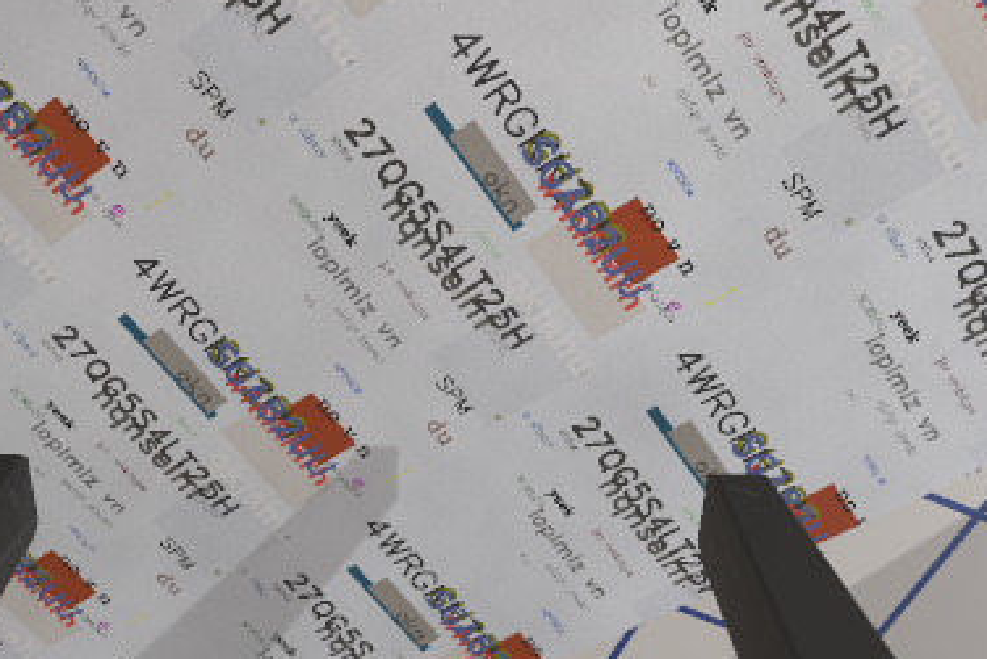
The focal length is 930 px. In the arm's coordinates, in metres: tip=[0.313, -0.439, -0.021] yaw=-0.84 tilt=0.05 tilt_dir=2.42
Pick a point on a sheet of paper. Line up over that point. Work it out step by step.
Sheet of paper: at (437, 190)
Spot straight below the gripper: (410, 240)
Gap right in the picture ~ 0.004 m
Gap up in the picture ~ 0.011 m
Picture right, in the arm's axes = (cos(yaw), sin(yaw)) = (cos(-0.84), sin(-0.84)) = (0.667, -0.745)
Picture up, in the arm's axes = (-sin(yaw), cos(yaw)) = (0.745, 0.667)
Move = gap right * picture right + gap up * picture up = 0.004 * (0.667, -0.745) + 0.011 * (0.745, 0.667) = (0.011, 0.004) m
Target = tip + move = (0.313, -0.439) + (0.011, 0.004) = (0.324, -0.435) m
Length of the move = sqrt(0.011**2 + 0.004**2) = 0.012 m
Already lined up (within 0.02 m)? 0.012 < 0.02, so yes
